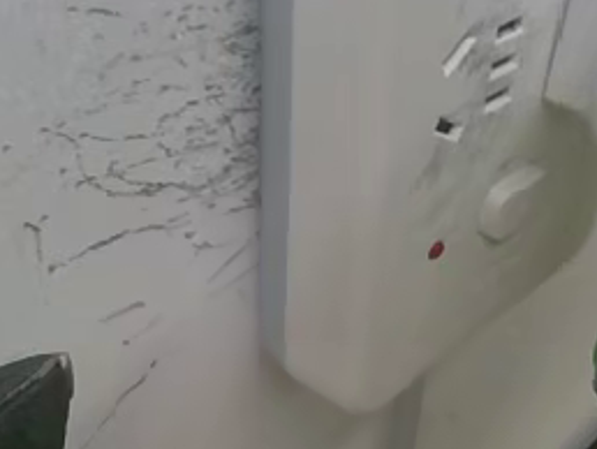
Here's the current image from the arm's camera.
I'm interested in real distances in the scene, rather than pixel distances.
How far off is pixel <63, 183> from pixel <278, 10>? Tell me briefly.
4.2 centimeters

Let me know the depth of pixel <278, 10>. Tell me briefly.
It's roughly 14.1 centimeters from the lens.

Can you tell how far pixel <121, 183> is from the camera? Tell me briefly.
I'd estimate 14.8 centimeters.

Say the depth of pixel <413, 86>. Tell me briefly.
About 15.3 centimeters.

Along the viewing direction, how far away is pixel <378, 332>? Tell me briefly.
18.4 centimeters, roughly.

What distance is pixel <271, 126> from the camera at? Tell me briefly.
Around 15.5 centimeters.

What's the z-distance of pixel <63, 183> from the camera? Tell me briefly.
I'd say 14.0 centimeters.

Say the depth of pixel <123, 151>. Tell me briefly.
I'd say 14.6 centimeters.

